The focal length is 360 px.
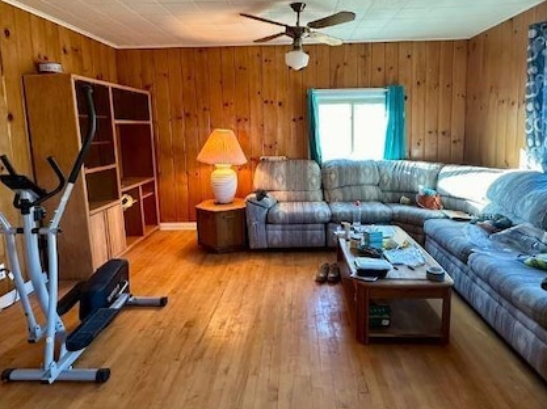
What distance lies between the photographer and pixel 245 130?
4761 millimetres

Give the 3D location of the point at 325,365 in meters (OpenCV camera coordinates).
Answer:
(0.31, 0.91, 2.19)

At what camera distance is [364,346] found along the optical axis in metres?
2.35

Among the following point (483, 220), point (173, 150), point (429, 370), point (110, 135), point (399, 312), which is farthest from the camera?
point (173, 150)

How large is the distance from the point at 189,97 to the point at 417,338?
3809 millimetres

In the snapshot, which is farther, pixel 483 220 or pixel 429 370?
pixel 483 220

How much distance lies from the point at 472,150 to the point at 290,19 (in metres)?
2.82

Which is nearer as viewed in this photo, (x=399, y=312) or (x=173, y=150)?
(x=399, y=312)

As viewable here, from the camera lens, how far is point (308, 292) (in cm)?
308

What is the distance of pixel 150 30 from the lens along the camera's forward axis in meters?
3.85

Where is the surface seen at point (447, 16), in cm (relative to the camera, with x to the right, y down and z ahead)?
(177, -191, 344)

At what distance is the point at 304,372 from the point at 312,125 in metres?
3.17

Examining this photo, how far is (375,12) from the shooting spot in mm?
3288

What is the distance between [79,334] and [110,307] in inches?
17.1

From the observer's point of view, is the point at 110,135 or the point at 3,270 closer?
the point at 3,270

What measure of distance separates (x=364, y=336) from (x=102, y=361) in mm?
1592

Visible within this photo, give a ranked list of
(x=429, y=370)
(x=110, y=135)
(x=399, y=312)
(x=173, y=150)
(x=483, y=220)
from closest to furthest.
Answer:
(x=429, y=370)
(x=399, y=312)
(x=483, y=220)
(x=110, y=135)
(x=173, y=150)

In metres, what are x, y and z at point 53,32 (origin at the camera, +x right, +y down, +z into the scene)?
(-2.14, -1.69, 3.50)

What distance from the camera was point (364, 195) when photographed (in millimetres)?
4445

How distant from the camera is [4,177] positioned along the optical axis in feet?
6.42

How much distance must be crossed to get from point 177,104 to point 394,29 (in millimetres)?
2822

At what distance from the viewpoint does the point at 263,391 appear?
2006 millimetres

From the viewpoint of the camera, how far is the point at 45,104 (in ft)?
10.5
